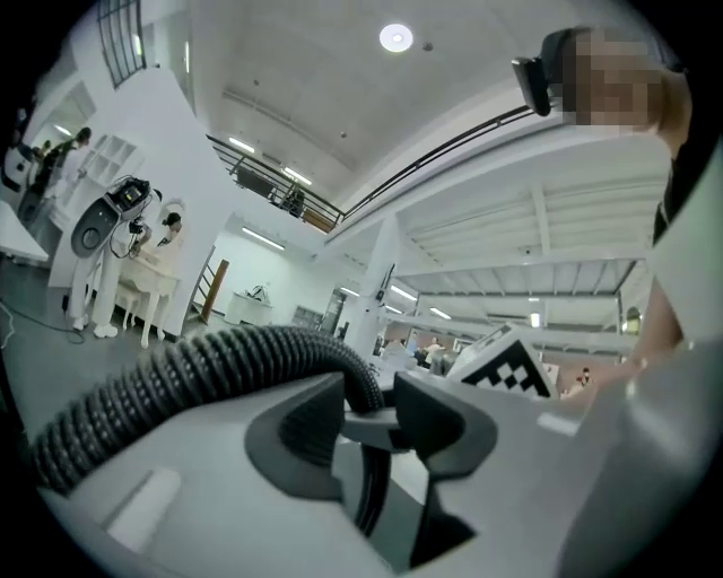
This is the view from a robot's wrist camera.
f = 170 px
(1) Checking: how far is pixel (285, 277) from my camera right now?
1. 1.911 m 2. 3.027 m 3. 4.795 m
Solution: 3
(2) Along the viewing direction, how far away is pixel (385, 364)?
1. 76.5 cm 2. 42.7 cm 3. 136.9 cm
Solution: 3
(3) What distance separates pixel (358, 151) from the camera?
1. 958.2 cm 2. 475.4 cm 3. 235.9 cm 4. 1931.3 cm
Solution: 2
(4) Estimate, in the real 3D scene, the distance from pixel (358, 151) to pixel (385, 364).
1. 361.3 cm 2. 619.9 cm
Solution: 2
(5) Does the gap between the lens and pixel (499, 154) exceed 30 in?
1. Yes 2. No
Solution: 1
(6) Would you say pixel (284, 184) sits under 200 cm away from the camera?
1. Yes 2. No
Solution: 2
